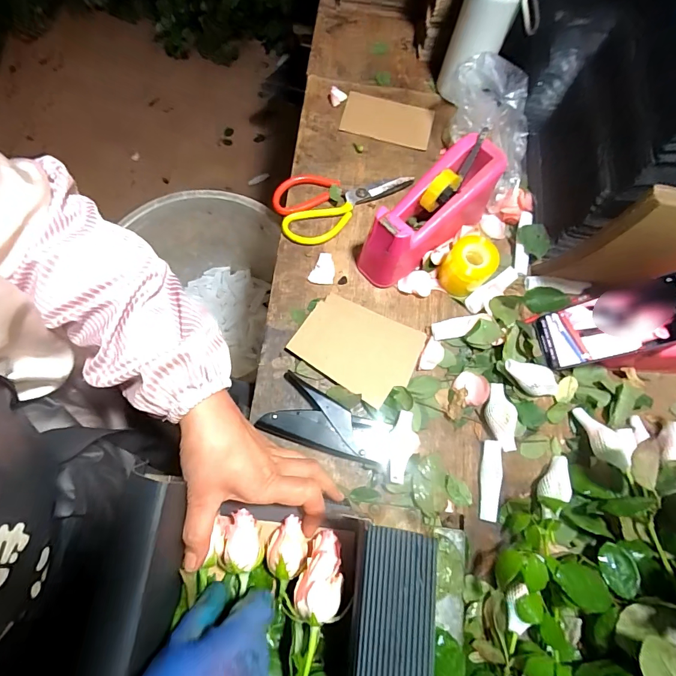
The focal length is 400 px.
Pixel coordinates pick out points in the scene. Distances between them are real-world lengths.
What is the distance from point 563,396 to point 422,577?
0.343 metres

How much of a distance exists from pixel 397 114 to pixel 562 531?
61.4 centimetres

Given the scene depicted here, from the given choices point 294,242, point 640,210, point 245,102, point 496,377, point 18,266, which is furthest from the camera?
point 245,102

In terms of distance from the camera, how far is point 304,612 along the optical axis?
0.290 metres

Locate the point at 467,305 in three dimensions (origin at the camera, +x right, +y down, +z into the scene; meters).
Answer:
(0.175, -0.044, 0.535)

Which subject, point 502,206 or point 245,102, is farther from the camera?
point 245,102

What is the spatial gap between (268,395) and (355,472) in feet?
0.456

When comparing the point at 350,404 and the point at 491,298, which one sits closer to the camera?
the point at 350,404

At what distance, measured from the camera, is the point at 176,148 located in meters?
1.617

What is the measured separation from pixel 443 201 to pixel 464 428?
28.3cm

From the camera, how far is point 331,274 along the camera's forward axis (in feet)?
1.770

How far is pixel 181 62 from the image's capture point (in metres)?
1.641

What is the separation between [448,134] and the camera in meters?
0.602

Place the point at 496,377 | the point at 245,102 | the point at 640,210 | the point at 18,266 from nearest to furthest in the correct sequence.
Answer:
the point at 18,266
the point at 640,210
the point at 496,377
the point at 245,102

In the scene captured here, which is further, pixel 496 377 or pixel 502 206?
pixel 502 206

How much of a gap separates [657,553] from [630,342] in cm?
22.3

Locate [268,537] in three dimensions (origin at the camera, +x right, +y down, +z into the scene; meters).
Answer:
(-0.062, 0.178, 0.352)

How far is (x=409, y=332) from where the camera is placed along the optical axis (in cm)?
51.7

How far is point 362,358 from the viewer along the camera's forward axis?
503mm

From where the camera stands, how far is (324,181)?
569 millimetres

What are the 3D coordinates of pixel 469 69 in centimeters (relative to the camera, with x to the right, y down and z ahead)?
(17.8, -36.2, 53.5)

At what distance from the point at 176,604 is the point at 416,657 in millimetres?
188

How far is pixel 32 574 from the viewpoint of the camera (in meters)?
0.248
